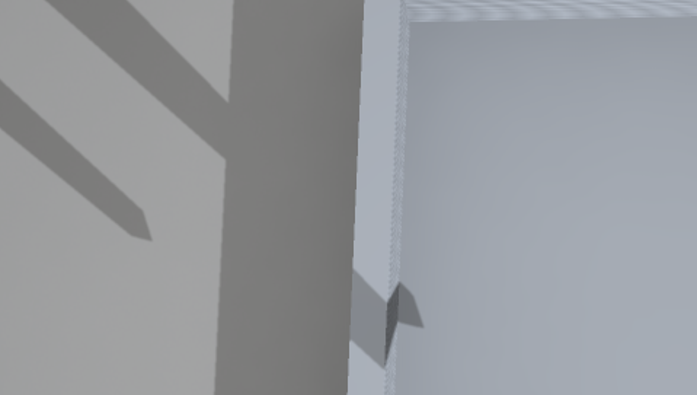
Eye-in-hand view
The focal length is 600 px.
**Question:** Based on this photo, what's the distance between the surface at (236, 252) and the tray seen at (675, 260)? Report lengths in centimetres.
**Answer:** 8.5 cm

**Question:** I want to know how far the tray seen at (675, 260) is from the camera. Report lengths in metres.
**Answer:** 0.106 m

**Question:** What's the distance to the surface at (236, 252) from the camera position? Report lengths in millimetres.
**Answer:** 125 mm

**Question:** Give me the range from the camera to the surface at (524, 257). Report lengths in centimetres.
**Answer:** 11.1 cm

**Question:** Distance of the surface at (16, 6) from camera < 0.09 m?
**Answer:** no

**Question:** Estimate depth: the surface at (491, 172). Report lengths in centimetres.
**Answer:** 11.4 cm

